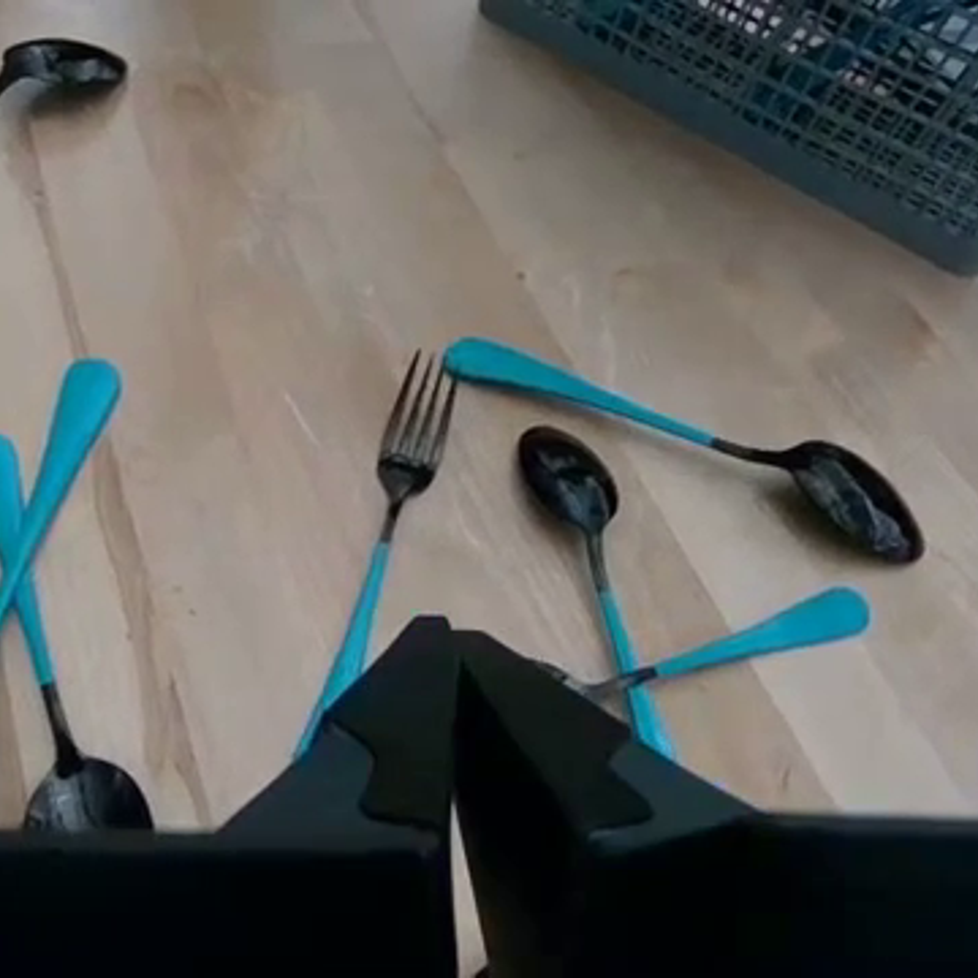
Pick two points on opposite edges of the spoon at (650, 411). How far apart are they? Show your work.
Physical size: about 18.5 cm
Opposite edges: (477, 337), (919, 527)
Size in pixels = sqrt((919 - 477)^2 + (527 - 337)^2) = 481 px
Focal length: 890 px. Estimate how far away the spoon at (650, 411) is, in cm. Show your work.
Distance from the camera = focal length * physical size / size in pixels = 890 * 18.5 / 481 = 34.2 cm
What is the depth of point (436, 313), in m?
0.37
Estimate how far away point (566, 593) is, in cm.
30.7
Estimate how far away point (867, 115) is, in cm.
41.8
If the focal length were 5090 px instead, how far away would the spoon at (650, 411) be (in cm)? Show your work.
Distance from the camera = focal length * physical size / size in pixels = 5090 * 18.5 / 481 = 195.8 cm
